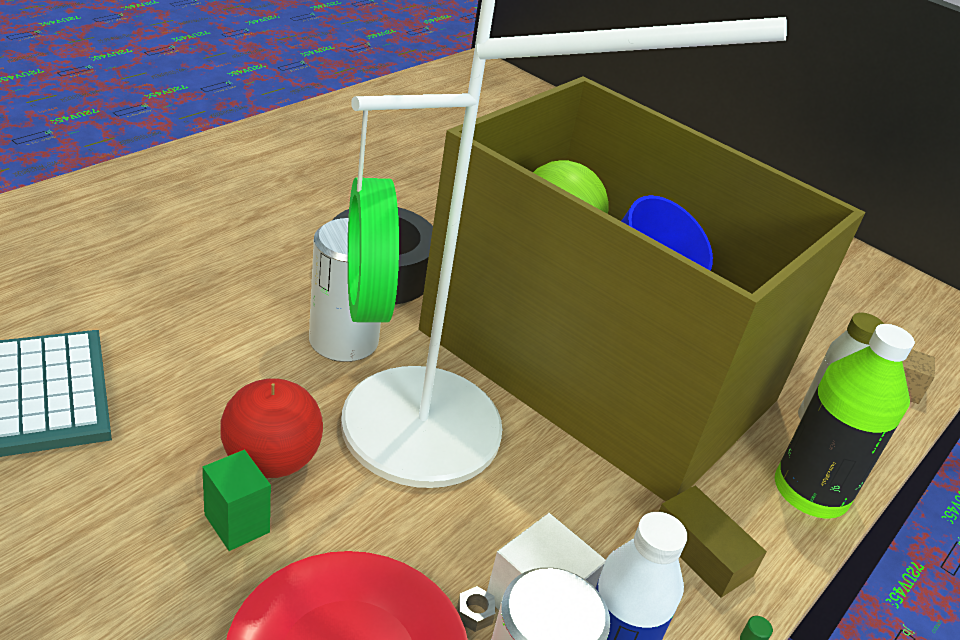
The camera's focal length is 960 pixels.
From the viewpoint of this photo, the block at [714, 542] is 29 in away.
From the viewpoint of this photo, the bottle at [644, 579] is 23 in away.
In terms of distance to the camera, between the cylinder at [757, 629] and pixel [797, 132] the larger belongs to pixel [797, 132].
